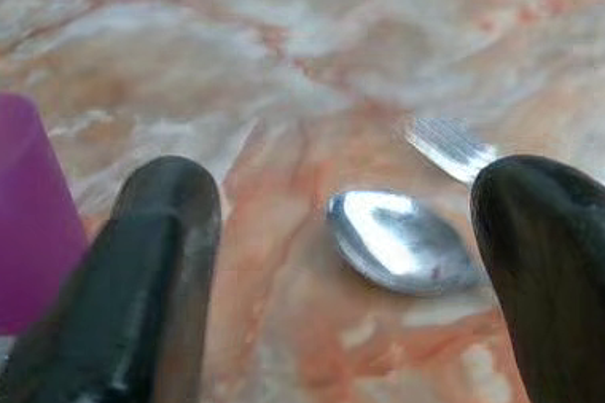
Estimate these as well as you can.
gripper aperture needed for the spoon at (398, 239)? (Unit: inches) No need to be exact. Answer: 2
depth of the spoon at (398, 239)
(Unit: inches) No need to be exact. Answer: 9
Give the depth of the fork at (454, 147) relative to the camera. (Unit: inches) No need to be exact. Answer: 11
